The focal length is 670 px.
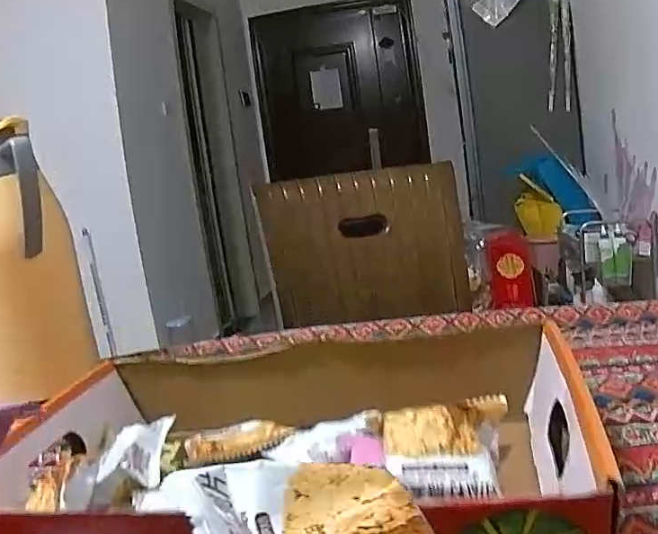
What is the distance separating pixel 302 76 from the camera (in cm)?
492.0

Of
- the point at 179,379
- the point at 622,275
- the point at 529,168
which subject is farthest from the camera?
the point at 529,168

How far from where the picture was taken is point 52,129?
2.854 metres

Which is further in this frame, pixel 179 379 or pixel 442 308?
pixel 442 308

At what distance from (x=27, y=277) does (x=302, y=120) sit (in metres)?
4.476

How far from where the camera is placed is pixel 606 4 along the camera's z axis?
2.204m

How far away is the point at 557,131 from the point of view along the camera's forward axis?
2.982 metres

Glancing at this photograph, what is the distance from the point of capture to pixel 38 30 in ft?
9.104

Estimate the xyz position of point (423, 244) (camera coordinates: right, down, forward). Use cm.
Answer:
(18.0, -4.4, 128.0)

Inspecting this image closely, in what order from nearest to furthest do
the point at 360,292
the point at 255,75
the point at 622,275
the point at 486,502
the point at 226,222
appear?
the point at 486,502
the point at 360,292
the point at 622,275
the point at 226,222
the point at 255,75

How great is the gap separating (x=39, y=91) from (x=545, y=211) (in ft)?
7.489

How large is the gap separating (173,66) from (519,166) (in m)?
1.884

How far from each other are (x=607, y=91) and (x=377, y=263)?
1.647 metres

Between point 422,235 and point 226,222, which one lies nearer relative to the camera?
point 422,235

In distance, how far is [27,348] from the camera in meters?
0.659

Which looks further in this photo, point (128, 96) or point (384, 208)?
point (128, 96)

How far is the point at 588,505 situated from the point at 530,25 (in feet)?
10.131

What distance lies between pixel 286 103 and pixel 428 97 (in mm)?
1044

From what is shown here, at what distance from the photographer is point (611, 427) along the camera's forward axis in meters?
0.409

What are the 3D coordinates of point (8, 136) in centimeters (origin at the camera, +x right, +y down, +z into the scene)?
(-33.9, -15.5, 65.3)

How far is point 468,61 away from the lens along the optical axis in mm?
2989

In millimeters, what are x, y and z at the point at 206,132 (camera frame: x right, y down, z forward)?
(-744, -840, 4009)

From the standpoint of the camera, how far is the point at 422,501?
0.223 m
